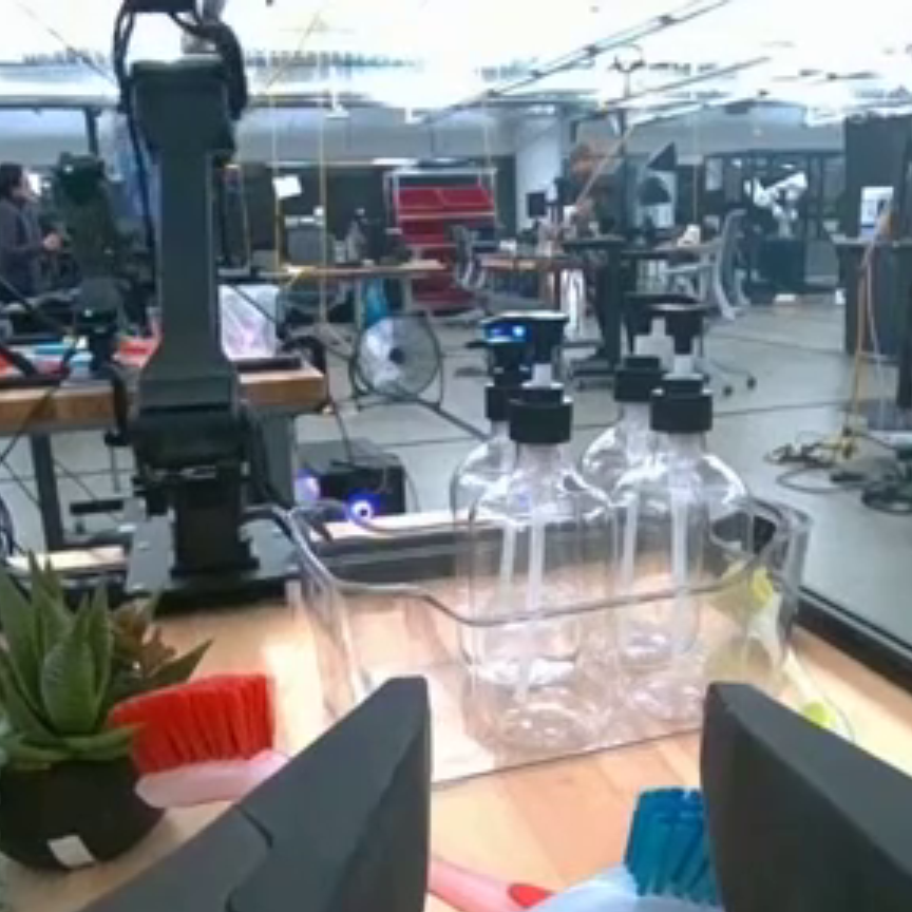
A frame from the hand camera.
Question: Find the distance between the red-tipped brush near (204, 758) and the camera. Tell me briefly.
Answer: 39.4 centimeters or so.

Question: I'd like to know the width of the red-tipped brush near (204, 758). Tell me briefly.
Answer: The red-tipped brush near (204, 758): about 5.8 centimeters.

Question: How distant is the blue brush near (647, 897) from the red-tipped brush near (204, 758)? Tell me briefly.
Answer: Around 17.3 centimeters.

